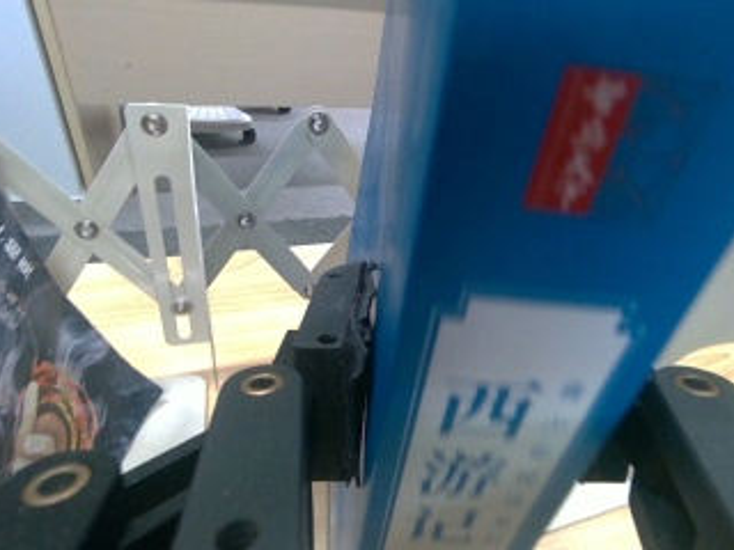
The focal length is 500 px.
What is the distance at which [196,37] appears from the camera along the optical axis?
48.13 inches

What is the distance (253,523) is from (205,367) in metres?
0.26

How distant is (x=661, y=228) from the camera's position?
48 mm

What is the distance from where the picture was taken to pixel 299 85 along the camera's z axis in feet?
4.48

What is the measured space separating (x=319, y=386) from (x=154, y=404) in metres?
0.23

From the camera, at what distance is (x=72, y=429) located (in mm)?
217

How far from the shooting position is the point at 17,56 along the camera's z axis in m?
1.15

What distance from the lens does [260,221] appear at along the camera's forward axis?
25.2cm

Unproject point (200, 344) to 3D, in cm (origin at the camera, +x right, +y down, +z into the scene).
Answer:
(-10.0, 4.2, 30.6)

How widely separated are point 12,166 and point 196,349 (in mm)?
141

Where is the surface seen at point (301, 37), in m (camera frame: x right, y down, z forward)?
(-0.166, -0.609, 1.282)

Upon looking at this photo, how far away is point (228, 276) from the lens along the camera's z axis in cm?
36.2

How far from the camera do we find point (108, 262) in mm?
239

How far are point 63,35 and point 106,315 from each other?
1137 mm

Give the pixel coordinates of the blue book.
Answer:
[551, 285]

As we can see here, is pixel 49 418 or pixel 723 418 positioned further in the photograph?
pixel 49 418

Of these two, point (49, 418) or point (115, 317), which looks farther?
point (115, 317)

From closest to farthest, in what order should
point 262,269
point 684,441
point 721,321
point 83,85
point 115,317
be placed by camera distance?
point 684,441, point 721,321, point 115,317, point 262,269, point 83,85
